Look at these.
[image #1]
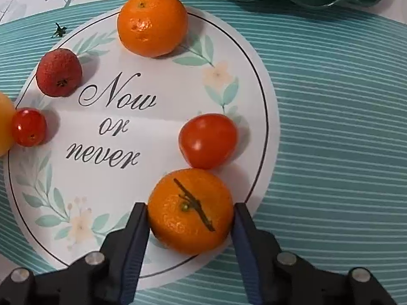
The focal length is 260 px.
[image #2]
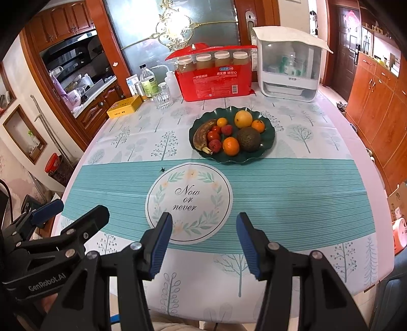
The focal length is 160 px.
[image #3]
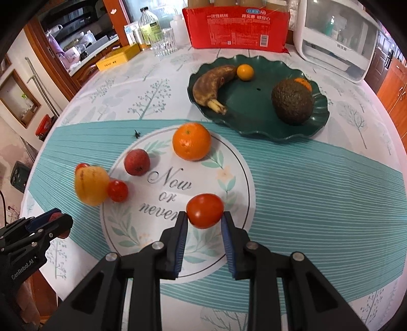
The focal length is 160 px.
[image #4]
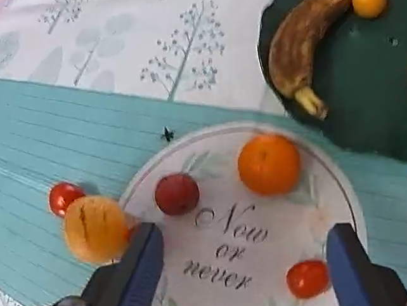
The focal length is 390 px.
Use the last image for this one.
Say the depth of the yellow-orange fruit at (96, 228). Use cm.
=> About 25.7 centimetres
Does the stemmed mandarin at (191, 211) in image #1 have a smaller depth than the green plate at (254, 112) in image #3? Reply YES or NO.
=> YES
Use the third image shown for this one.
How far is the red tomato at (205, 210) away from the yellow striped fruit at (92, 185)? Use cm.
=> About 13.7 centimetres
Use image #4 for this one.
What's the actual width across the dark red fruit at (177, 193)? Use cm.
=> About 3.4 centimetres
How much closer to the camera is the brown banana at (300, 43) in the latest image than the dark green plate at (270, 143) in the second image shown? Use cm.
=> 6.8 centimetres
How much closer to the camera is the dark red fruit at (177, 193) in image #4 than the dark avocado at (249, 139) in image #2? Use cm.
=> 6.4 centimetres
